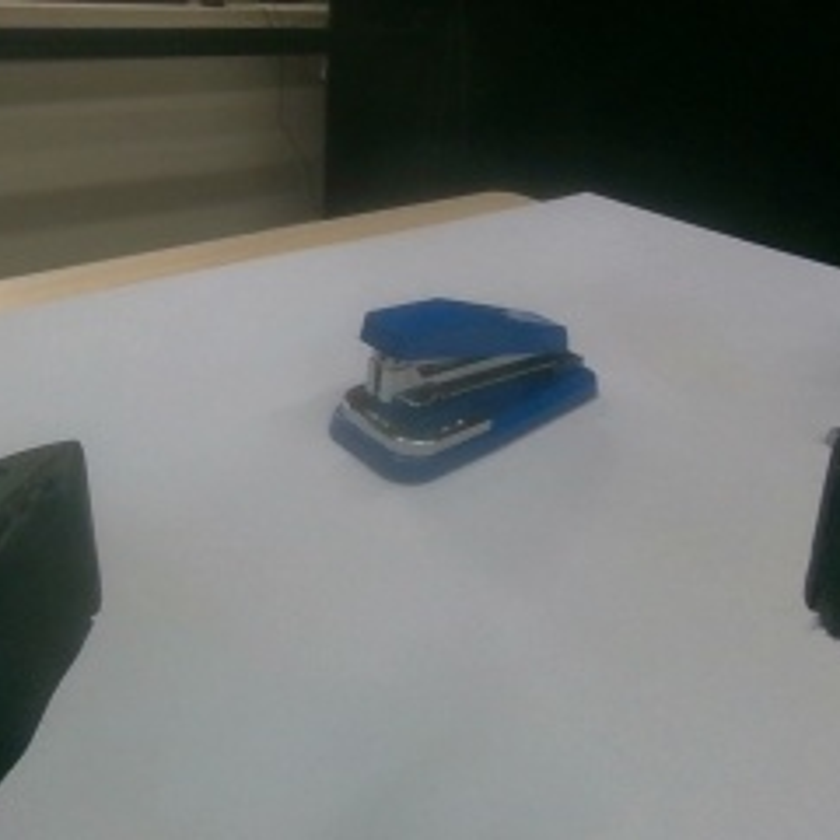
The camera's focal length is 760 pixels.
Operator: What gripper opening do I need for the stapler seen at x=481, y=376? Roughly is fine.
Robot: 68 mm
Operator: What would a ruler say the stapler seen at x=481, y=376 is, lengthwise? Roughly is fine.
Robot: 110 mm
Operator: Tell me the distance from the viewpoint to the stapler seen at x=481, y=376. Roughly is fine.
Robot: 331 mm
